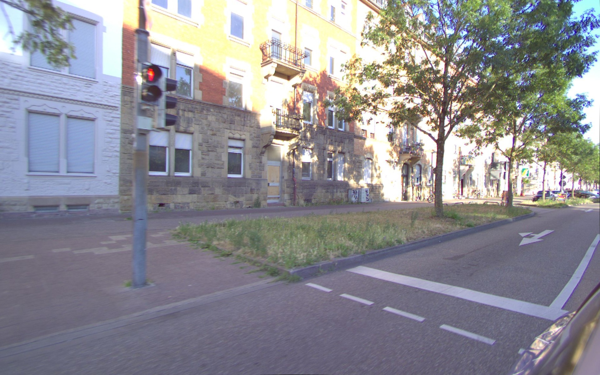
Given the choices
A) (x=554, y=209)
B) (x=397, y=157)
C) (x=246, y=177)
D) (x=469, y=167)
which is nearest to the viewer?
(x=246, y=177)

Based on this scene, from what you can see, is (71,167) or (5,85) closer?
(5,85)

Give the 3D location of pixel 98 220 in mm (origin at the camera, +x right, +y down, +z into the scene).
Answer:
(-6558, 1171, 10320)

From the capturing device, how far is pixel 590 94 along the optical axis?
1754cm

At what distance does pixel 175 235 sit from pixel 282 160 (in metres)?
11.0

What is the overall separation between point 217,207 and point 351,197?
34.7ft

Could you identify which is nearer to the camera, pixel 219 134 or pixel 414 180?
pixel 219 134

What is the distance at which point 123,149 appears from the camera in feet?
41.2

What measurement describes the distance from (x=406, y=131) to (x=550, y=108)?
1172 centimetres

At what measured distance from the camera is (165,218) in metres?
11.3

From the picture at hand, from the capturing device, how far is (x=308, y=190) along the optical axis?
19764 mm

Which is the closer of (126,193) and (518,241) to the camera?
(518,241)

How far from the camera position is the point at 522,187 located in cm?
6010

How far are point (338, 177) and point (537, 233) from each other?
1302cm

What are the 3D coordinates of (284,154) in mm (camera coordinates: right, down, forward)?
(-700, -1662, 18451)

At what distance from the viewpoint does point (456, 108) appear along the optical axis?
44.7 feet

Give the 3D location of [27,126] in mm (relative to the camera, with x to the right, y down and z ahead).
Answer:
(-9183, -1888, 10626)

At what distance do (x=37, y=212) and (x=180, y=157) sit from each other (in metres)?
6.71

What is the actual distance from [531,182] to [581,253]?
3217 inches

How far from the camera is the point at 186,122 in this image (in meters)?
14.3

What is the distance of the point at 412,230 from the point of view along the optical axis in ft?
31.1

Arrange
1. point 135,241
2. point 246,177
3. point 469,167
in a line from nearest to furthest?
1. point 135,241
2. point 246,177
3. point 469,167

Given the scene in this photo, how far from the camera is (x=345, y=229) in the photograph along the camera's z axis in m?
8.66
